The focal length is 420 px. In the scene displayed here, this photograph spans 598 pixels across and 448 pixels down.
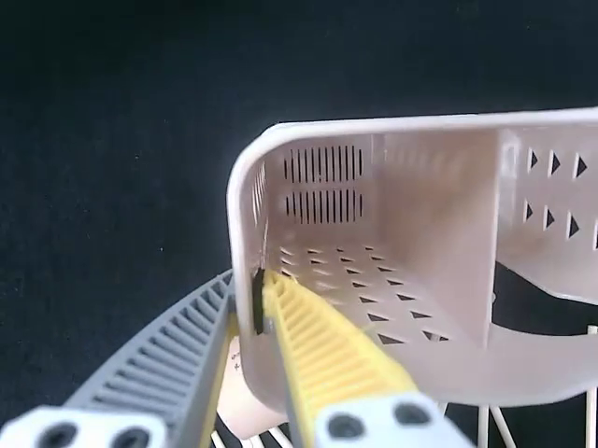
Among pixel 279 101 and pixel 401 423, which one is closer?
pixel 401 423

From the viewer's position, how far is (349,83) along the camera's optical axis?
27.9cm

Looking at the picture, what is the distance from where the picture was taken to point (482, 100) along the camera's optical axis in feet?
0.933

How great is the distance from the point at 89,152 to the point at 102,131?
16 mm

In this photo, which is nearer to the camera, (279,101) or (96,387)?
(96,387)

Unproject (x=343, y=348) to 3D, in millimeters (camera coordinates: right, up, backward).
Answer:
(12, -29, -95)

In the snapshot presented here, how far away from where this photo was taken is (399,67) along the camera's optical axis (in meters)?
0.282

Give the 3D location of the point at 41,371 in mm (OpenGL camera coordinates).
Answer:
(-150, -94, -259)

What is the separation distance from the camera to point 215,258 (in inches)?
10.66

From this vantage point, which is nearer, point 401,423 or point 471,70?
point 401,423

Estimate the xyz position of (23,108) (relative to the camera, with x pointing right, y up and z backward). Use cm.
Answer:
(-16.8, 6.9, -27.0)

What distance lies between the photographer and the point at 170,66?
276 mm

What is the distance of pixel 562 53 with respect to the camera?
290 millimetres

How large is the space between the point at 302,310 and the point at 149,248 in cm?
18.1

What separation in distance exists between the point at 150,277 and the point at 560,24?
0.321 metres

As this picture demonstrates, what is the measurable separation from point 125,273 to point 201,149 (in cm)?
9.1

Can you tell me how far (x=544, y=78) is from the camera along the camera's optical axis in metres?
0.288

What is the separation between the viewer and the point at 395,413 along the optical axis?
7.6 centimetres

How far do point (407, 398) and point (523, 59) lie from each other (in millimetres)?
287

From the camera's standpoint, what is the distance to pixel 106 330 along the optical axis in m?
0.264

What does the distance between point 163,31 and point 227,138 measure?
0.082 m
